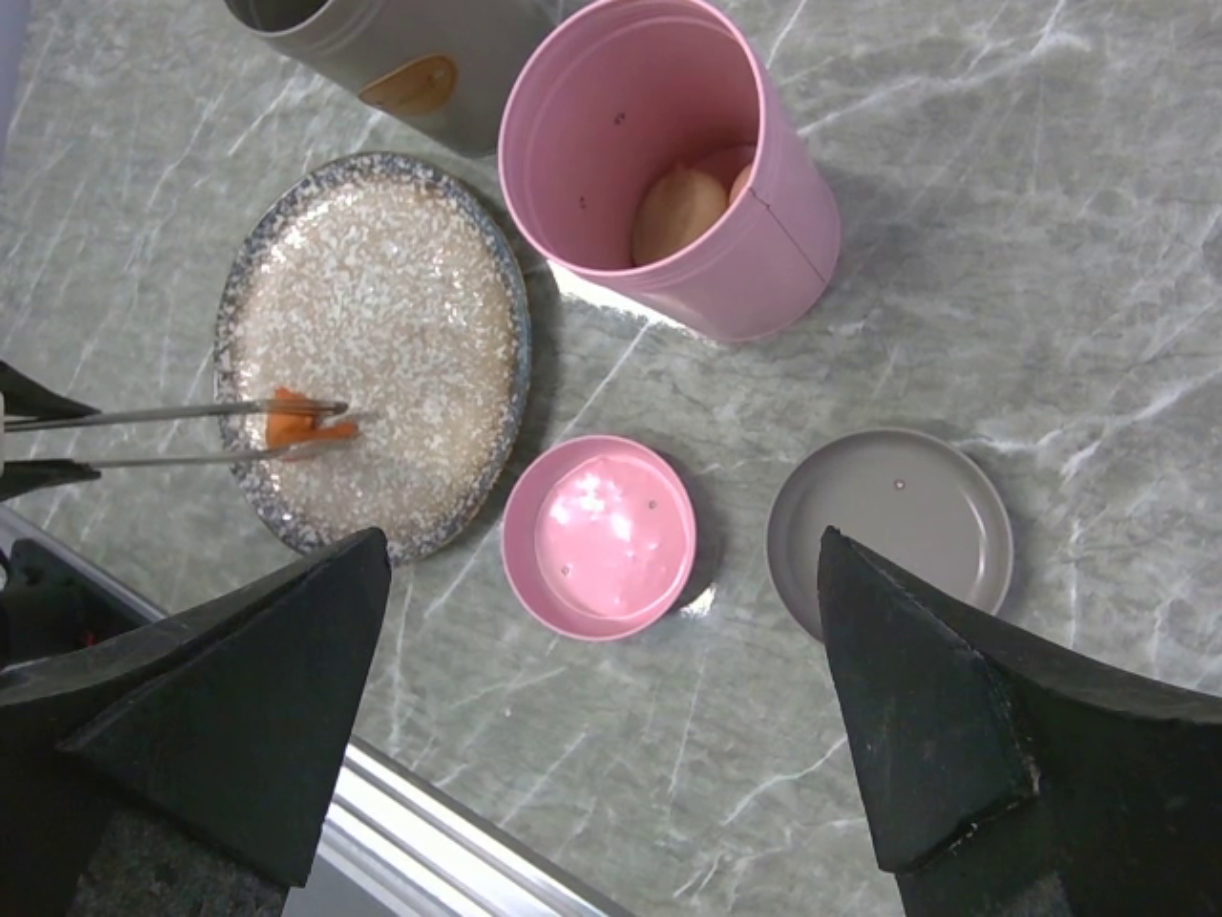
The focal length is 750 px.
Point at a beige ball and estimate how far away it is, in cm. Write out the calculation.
Pixel: (684, 201)
Endpoints: (633, 254), (711, 176)
Apparent span = sqrt((711 - 633)^2 + (254 - 176)^2) = 110 px
Real span ≈ 5.5 cm
Depth = focal length * real span / apparent span = 750 * 5.5 / 110 = 37.5 cm
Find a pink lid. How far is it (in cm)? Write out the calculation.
Pixel: (600, 520)
Endpoints: (599, 436), (599, 639)
Apparent span = 639 - 436 = 203 px
Real span ≈ 11.2 cm
Depth = focal length * real span / apparent span = 750 * 11.2 / 203 = 41.4 cm
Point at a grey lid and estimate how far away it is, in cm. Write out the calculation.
Pixel: (902, 491)
Endpoints: (768, 544), (1004, 510)
Apparent span = sqrt((1004 - 768)^2 + (544 - 510)^2) = 238 px
Real span ≈ 11.0 cm
Depth = focal length * real span / apparent span = 750 * 11.0 / 238 = 34.7 cm
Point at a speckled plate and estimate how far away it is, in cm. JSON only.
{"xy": [375, 291], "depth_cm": 50.4}
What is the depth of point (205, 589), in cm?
58.8
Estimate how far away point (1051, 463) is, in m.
0.35
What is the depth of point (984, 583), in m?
0.35
